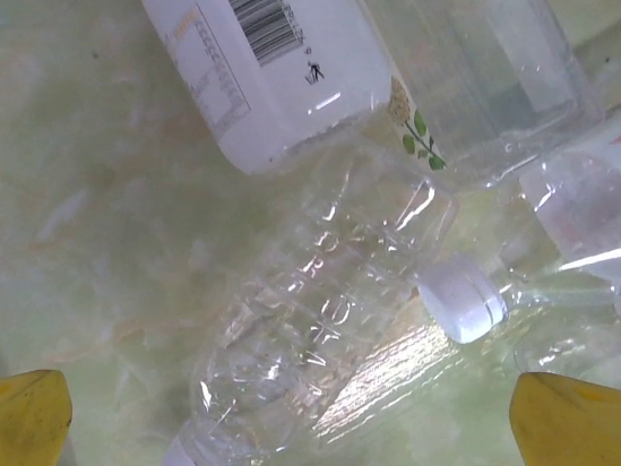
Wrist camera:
Input: If this picture were rotated 90 degrees clockwise, which of the crumpled bottle seen at 308,353 or the white-labelled bottle seen at 261,58 would be further left?
1. the crumpled bottle
2. the white-labelled bottle
Output: 1. the crumpled bottle
Input: Is `depth(the crumpled bottle seen at 308,353) - depth(the white-labelled bottle seen at 261,58)` positive or negative?
1. negative
2. positive
Output: 2. positive
Input: If a lamp at the camera lit two equally pale objects, which would get less light, the crumpled bottle seen at 308,353 or the white-labelled bottle seen at 261,58?
1. the crumpled bottle
2. the white-labelled bottle
Output: 1. the crumpled bottle
